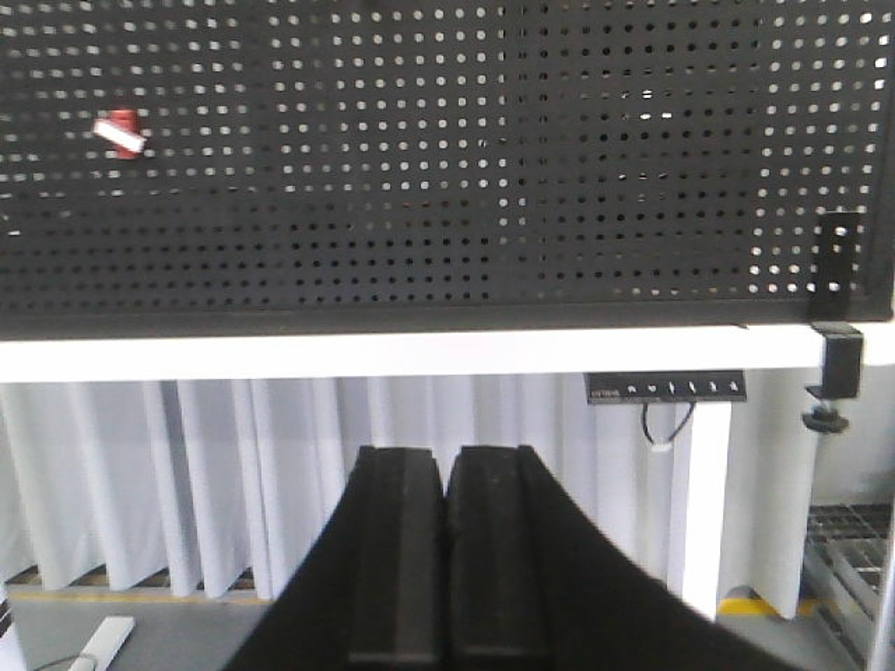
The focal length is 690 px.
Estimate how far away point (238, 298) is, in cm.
61.0
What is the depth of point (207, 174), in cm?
58.0
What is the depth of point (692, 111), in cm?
55.6
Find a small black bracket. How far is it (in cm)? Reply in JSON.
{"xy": [836, 238], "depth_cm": 58.1}
